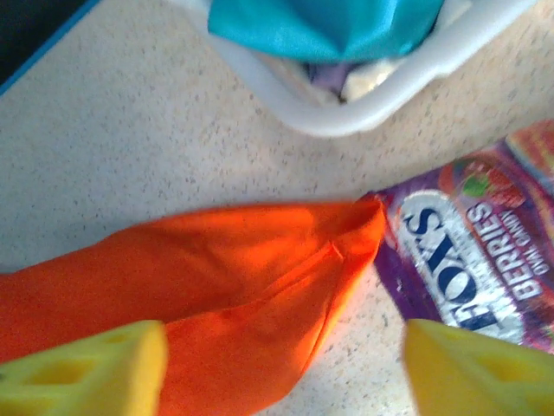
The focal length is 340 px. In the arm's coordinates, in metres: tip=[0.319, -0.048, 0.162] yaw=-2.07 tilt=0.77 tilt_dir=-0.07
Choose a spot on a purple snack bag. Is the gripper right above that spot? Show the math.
Purple snack bag: pixel (472, 251)
Spot straight below the gripper: (365, 307)
Gap right in the image ~ 0.065 m
Gap up in the image ~ 0.032 m
Image right, in the arm's axes = (cos(yaw), sin(yaw)) = (cos(-2.07), sin(-2.07)) = (-0.479, -0.878)
Image up, in the arm's axes = (-sin(yaw), cos(yaw)) = (0.878, -0.479)
Move = gap right * image right + gap up * image up = 0.065 * (-0.479, -0.878) + 0.032 * (0.878, -0.479) = (-0.003, -0.072) m
Goal = tip + move = (0.319, -0.048) + (-0.003, -0.072) = (0.316, -0.120) m
Distance to move = sqrt((-0.003)**2 + (-0.072)**2) = 0.072 m
Lined up (within 0.02 m)? 0.072 >= 0.02, so no
